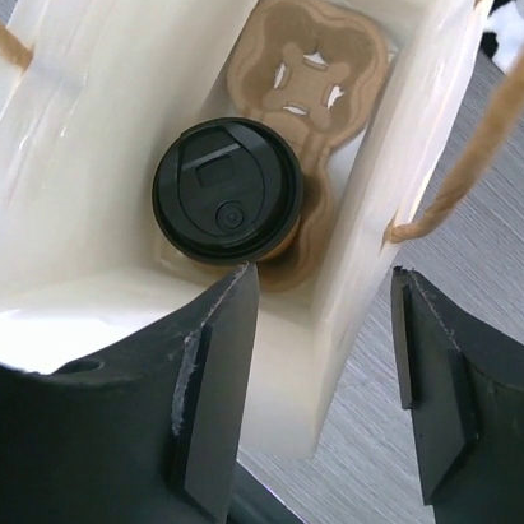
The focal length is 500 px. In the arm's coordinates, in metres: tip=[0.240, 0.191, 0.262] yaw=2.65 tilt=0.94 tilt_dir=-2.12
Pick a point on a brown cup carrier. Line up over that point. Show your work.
Brown cup carrier: at (318, 105)
Going straight down, the gripper lands at: (304, 263)
Error right in the image ≈ 0.008 m
Error up in the image ≈ 0.115 m
Image right, in the arm's axes = (cos(yaw), sin(yaw)) = (cos(2.65), sin(2.65)) = (-0.882, 0.472)
Image up, in the arm's axes = (-sin(yaw), cos(yaw)) = (-0.472, -0.882)
Move = error right * image right + error up * image up = 0.008 * (-0.882, 0.472) + 0.115 * (-0.472, -0.882) = (-0.061, -0.098) m
Goal = tip + move = (0.240, 0.191) + (-0.061, -0.098) = (0.179, 0.093) m
Length of the move = sqrt((-0.061)^2 + (-0.098)^2) = 0.115 m
Lined up before the move (within 0.02 m)? 0.115 >= 0.02, so no
